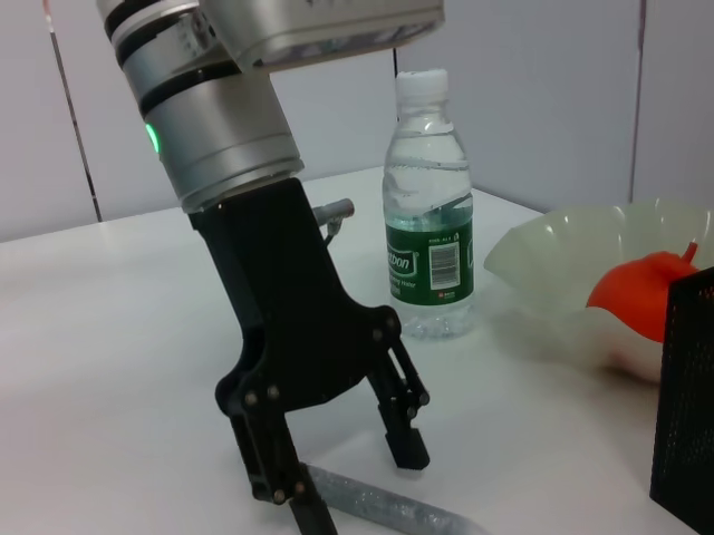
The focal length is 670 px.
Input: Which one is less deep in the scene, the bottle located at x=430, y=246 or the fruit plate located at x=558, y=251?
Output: The bottle sits closer.
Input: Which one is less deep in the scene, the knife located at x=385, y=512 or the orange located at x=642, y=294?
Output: The knife sits closer.
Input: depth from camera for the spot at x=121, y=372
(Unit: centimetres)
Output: Close to 46.3 centimetres.
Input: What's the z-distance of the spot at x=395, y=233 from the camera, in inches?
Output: Roughly 17.5 inches.
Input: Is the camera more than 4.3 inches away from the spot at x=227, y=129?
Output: yes
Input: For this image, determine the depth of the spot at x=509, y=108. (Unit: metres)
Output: Depth: 0.714 metres.
